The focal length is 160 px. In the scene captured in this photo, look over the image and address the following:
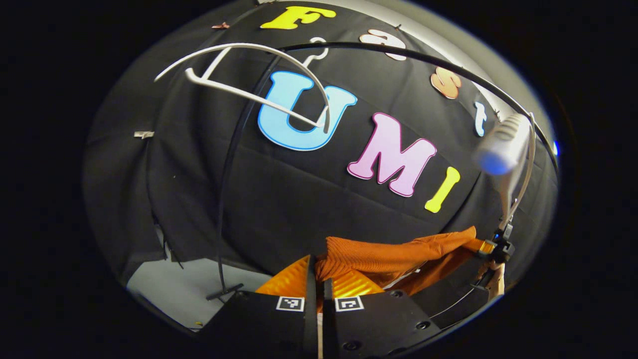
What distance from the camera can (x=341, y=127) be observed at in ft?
1.701

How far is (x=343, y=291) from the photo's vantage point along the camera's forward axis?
81mm

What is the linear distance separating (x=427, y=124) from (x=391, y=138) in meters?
0.222

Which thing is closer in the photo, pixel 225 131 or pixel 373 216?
pixel 225 131

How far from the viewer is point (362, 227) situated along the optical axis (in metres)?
0.659

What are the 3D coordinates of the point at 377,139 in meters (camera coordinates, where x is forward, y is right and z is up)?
(0.540, 0.217, 0.181)

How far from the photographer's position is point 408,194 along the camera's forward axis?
2.051ft

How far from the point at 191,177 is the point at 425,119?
1067 millimetres

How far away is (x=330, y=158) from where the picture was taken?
0.552m

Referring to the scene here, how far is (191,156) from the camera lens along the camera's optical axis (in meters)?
0.510

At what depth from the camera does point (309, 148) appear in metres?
0.525

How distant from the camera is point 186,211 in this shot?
574 mm

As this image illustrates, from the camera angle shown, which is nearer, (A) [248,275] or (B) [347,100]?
(B) [347,100]

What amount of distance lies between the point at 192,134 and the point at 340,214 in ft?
2.405

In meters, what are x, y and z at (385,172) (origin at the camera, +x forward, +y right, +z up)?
(0.590, 0.265, 0.044)

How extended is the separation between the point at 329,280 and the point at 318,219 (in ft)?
1.804

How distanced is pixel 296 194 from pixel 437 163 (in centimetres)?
65.3

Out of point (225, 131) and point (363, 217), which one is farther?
point (363, 217)

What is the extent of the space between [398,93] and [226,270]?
4.250ft

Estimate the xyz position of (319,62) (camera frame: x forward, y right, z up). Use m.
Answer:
(0.420, 0.006, 0.493)

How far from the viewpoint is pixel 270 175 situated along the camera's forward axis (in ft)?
1.816
